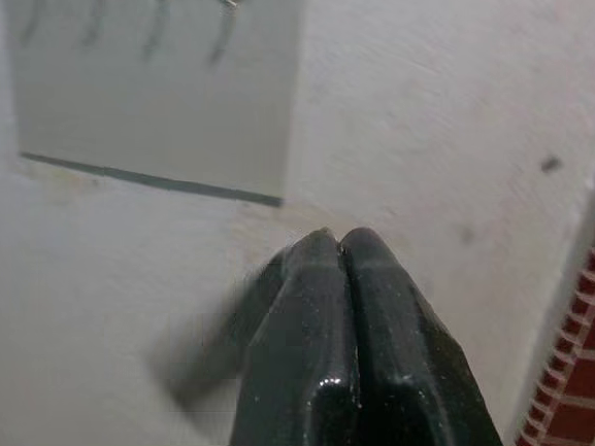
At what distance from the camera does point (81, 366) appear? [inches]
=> About 20.5 inches.
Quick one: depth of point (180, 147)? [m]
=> About 0.397 meters.
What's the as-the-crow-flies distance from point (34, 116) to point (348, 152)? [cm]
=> About 31.6 centimeters.
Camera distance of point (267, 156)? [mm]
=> About 383 millimeters.
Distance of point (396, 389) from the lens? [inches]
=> About 2.2 inches.
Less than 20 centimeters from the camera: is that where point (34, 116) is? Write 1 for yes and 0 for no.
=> 0
